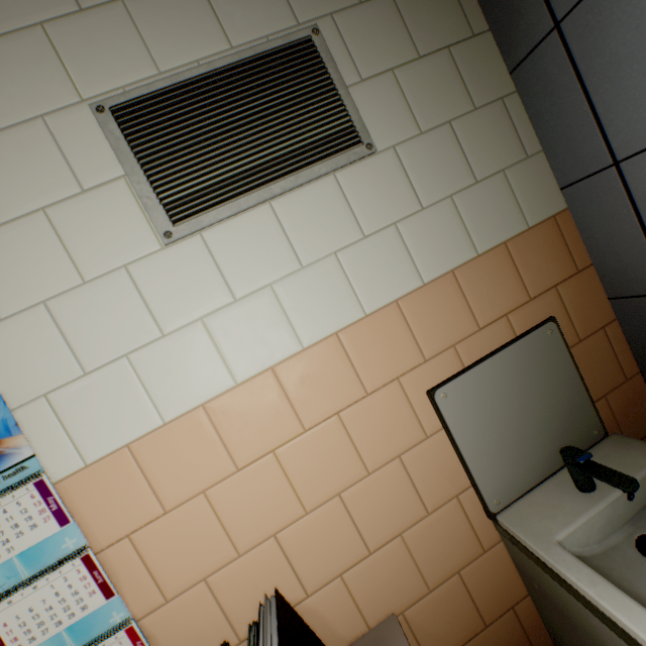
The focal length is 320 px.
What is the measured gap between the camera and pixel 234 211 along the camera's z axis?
1058 mm

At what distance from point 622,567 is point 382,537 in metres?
0.70

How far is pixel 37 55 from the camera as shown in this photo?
972mm

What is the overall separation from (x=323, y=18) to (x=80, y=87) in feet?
2.73

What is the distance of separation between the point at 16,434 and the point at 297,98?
1360 mm

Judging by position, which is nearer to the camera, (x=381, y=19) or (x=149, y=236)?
(x=149, y=236)

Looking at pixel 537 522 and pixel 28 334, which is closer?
pixel 28 334

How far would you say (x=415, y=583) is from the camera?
117 cm

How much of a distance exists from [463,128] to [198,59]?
962 millimetres

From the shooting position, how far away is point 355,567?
1129mm

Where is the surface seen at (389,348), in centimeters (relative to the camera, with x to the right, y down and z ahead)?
(24, 9, 116)

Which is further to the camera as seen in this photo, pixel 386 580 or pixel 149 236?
pixel 386 580

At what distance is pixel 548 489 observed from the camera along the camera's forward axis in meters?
1.18

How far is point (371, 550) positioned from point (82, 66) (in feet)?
6.04

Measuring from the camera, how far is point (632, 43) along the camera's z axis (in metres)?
0.92

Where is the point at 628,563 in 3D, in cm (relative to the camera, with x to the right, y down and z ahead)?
(90, 71, 95)

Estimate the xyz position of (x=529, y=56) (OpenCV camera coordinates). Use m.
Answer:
(0.74, -0.96, 1.16)

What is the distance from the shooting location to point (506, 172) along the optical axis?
1.25 m

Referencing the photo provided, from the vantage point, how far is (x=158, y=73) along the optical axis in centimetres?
103

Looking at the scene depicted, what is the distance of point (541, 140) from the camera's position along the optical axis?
49.8 inches

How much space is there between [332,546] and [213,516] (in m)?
0.42
